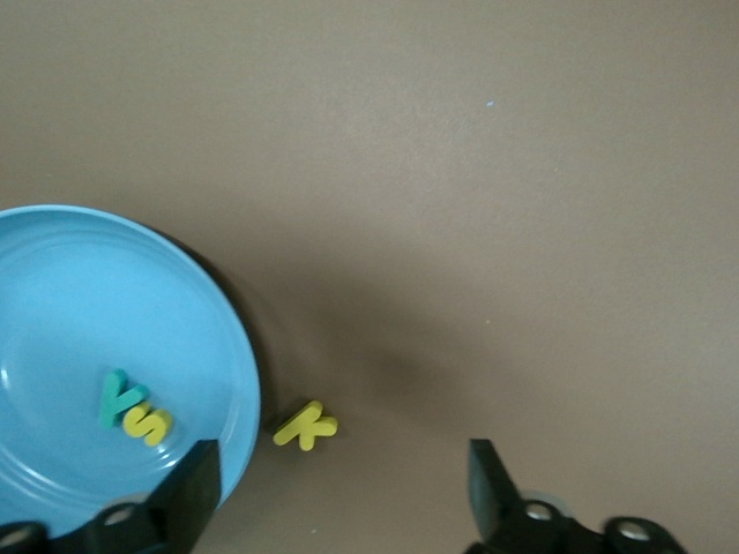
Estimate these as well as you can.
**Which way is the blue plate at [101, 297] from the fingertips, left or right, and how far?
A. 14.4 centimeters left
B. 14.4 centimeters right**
A

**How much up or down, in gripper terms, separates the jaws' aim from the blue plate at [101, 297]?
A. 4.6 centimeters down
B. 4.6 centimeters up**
B

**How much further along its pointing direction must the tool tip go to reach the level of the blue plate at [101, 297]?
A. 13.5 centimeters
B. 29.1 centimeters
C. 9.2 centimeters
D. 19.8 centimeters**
C

